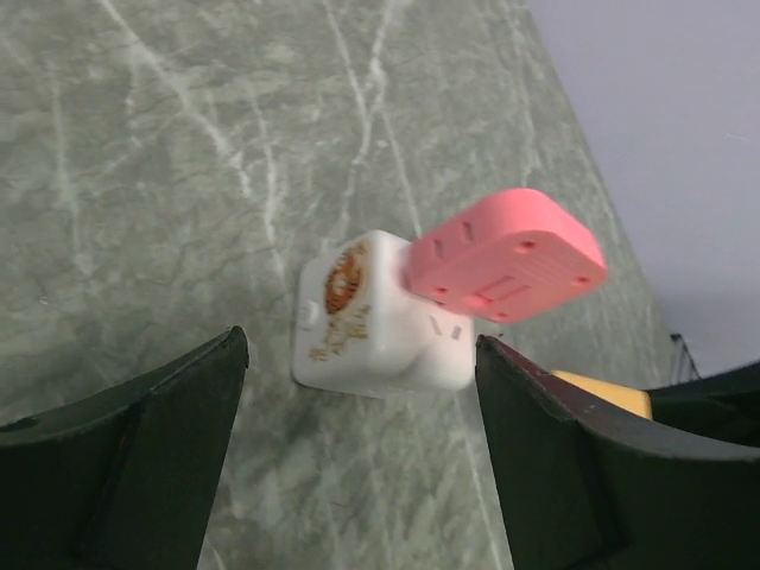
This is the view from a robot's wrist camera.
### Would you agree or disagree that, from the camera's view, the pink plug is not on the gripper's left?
Agree

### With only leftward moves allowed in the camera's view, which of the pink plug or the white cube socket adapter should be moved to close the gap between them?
The pink plug

